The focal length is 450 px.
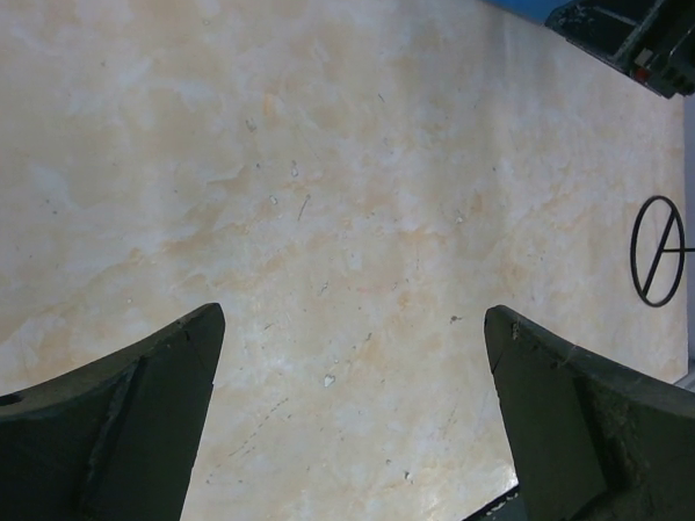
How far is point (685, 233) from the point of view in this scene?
0.621 metres

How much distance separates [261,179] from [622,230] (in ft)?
1.480

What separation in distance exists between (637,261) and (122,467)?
0.614m

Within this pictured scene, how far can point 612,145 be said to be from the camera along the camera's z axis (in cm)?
50.9

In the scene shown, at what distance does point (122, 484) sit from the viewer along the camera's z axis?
0.087 m

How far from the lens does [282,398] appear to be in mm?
297

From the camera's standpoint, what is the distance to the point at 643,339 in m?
0.565

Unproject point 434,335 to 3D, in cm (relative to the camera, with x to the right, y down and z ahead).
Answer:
(7.1, 6.1, 36.8)

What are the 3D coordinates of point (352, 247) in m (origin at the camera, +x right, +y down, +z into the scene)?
(0.003, -0.009, 0.321)

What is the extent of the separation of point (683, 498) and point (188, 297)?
0.243 meters

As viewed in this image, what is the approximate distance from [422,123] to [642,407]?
31.3 cm

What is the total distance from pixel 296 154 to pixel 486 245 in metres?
0.195

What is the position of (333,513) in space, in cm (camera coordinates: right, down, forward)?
(-1.0, 18.0, 32.2)

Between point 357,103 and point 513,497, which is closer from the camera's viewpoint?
point 357,103

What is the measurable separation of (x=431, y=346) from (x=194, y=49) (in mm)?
269

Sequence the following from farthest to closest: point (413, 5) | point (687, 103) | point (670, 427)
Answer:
point (687, 103)
point (413, 5)
point (670, 427)

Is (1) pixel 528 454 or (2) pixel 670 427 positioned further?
(1) pixel 528 454

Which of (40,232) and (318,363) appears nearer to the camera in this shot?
(40,232)

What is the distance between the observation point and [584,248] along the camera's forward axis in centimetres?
48.4

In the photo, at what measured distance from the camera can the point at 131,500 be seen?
9.1 cm

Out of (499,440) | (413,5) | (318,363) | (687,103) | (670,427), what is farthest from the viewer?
(687,103)

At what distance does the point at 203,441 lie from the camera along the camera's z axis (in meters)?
0.269

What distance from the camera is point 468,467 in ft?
1.303
